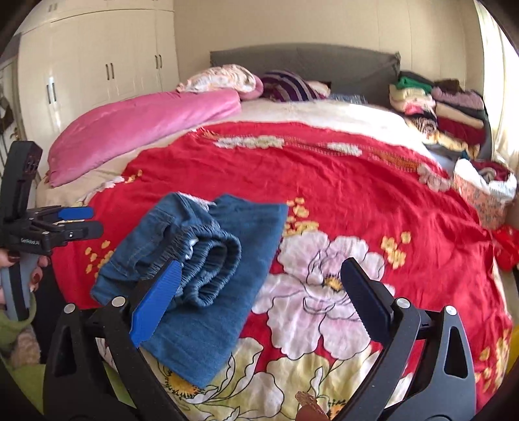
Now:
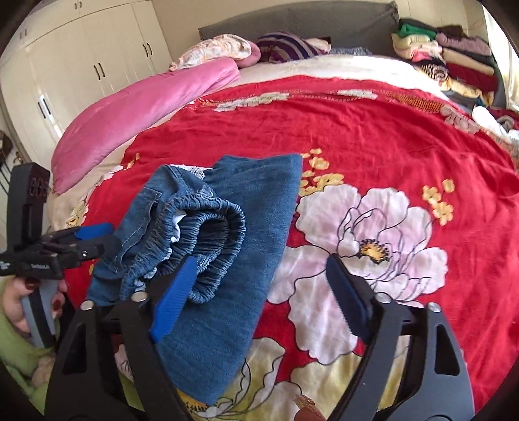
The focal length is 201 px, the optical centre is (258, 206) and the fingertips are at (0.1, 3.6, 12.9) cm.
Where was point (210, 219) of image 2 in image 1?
[216, 246]
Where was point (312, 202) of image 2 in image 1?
[291, 243]
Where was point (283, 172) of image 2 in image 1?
[273, 216]
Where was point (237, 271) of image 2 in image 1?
[231, 287]
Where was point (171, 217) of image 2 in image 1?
[189, 240]
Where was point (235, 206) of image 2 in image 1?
[236, 239]
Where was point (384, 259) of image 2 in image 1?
[342, 289]
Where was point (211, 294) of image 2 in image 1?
[210, 301]
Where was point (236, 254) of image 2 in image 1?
[232, 274]
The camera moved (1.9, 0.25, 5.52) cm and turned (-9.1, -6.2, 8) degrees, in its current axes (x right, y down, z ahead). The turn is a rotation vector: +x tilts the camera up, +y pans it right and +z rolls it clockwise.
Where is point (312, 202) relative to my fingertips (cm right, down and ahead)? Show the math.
Same point in image 1: (291, 243)
Lens distortion: small
Corrected for the turn = (291, 243) rotated by (9.1, 6.2, -8) degrees = (316, 205)
Shift in x = 316 − 312 = 4 px, too small to triangulate
Estimated depth ≈ 18.1 cm
Right of the camera = (x − centre x) × depth ÷ focal length = (312 − 258) × 18.1 ÷ 201 = 4.9 cm
Down from the camera = (y − centre y) × depth ÷ focal length = (202 − 206) × 18.1 ÷ 201 = -0.4 cm
From the fingertips = (right, down, depth) − fingertips = (4.9, -0.4, 18.1) − (0.1, 3.6, 12.9) = (4.8, -4.0, 5.2) cm
Is that point where the fingertips would close? no
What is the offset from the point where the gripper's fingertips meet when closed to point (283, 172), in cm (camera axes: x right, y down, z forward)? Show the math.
Same point in image 1: (273, 216)
Lens distortion: too large to triangulate
Estimated depth ≈ 18.5 cm
Right of the camera ≈ 2.4 cm
Down from the camera ≈ -3.3 cm
From the fingertips = (right, down, depth) − fingertips = (2.4, -3.3, 18.5) − (0.1, 3.6, 12.9) = (2.3, -6.9, 5.6) cm
Is that point where the fingertips would close? no
